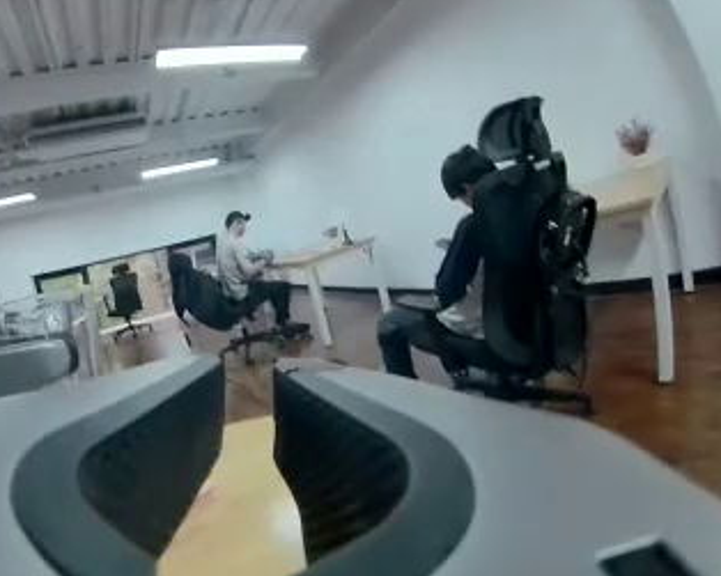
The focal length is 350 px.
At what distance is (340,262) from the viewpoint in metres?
4.633

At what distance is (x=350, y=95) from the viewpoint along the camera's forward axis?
3.227m

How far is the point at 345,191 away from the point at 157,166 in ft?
8.962

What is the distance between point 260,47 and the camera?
6.335ft

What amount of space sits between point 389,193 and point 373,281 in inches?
46.28

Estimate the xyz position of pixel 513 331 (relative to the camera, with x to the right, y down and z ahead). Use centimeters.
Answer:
(49.2, 15.1, 118.3)

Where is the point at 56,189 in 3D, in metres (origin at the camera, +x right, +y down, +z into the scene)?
(-3.984, -1.114, 3.325)

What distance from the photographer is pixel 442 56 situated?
2.352 metres

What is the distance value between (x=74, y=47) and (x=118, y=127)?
1237mm

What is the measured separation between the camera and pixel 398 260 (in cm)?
372.3

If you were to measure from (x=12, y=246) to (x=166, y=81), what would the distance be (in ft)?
11.105

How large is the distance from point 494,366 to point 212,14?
117.15 inches

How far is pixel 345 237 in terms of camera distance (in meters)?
3.289

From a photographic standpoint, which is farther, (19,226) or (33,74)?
(19,226)

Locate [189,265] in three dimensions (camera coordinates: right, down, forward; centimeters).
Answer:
(-130.2, -13.2, 248.8)

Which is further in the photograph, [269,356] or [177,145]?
[177,145]

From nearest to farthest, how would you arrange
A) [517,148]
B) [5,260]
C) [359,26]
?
[517,148] < [359,26] < [5,260]

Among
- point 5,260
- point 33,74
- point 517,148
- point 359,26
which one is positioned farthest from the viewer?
point 5,260

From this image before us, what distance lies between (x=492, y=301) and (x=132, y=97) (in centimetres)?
380.4

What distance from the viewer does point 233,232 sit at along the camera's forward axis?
291.4 cm

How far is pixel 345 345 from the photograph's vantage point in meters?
2.922

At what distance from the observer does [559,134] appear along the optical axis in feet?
6.806

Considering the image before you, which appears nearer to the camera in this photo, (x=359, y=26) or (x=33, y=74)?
(x=33, y=74)
